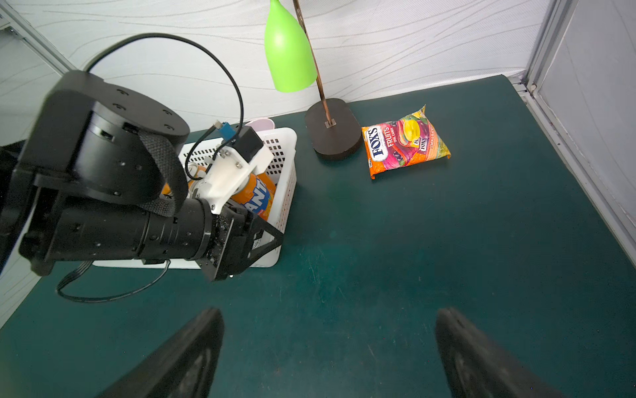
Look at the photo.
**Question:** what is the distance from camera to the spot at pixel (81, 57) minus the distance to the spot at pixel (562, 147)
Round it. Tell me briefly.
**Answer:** Roughly 23 cm farther from the camera.

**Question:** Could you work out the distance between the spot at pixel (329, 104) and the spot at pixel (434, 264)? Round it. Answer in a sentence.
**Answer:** I get 46 cm.

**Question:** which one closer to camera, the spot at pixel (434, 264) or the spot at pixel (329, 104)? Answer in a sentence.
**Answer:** I'd say the spot at pixel (434, 264).

